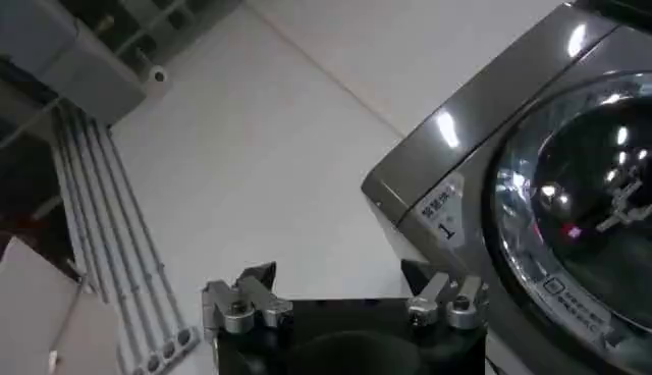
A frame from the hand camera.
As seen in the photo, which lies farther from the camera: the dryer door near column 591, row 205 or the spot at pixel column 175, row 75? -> spot at pixel column 175, row 75
